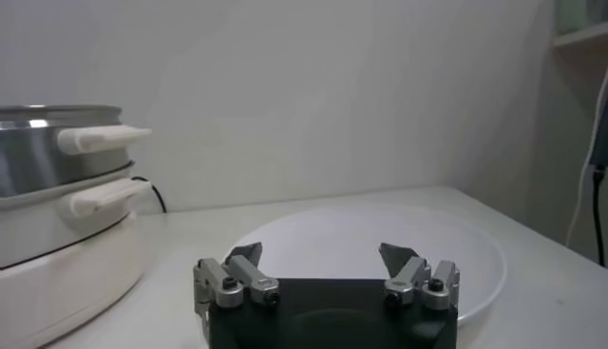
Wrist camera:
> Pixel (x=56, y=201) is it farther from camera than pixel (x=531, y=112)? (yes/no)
No
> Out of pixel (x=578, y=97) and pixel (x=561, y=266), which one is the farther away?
Pixel (x=578, y=97) lies farther out.
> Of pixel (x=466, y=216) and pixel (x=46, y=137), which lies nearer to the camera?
It looks like pixel (x=46, y=137) is nearer.
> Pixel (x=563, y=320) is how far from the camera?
Estimated at 27 cm.
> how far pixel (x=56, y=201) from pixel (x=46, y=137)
About 6 cm.
